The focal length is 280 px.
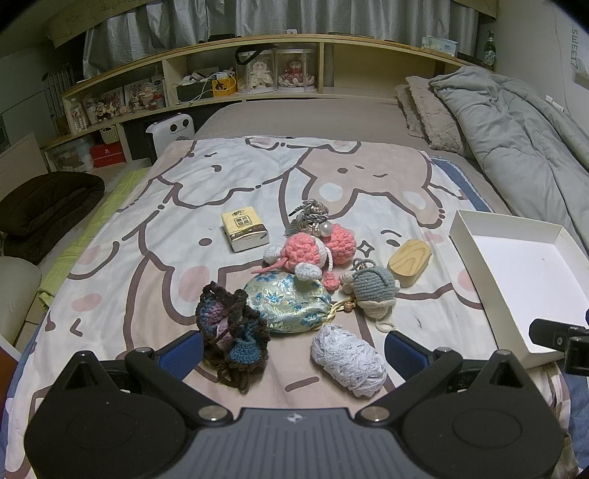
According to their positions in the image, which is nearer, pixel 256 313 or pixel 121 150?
pixel 256 313

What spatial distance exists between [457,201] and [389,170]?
17.2cm

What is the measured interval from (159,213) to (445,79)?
3.143 feet

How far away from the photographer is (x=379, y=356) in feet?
0.801

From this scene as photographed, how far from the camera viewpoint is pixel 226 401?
0.764 feet

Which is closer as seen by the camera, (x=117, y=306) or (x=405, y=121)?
(x=117, y=306)

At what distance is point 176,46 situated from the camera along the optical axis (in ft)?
3.337

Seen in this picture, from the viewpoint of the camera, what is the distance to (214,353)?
239 mm

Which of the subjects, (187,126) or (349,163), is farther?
(187,126)

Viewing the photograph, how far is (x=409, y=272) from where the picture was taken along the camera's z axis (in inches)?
13.42

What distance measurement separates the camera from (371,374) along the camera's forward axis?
229 millimetres

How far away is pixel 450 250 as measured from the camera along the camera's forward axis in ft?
1.300

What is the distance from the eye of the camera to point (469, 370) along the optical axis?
78 millimetres

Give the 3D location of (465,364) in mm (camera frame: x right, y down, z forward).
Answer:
(62, 35, 81)

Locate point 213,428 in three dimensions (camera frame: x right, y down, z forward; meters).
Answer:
(-0.019, 0.037, 0.054)

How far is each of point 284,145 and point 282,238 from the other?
0.358m

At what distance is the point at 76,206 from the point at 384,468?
121.6 cm

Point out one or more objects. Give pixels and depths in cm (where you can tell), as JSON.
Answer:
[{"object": "dark cushion", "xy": [41, 206]}, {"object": "tissue pack", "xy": [245, 228], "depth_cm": 38.7}, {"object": "grey crochet toy", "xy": [372, 286], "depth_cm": 29.3}, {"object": "wooden oval box", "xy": [409, 262], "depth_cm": 35.4}, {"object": "silvery cord tassel", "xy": [309, 216]}, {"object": "wooden shelf headboard", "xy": [328, 95], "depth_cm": 103.2}]
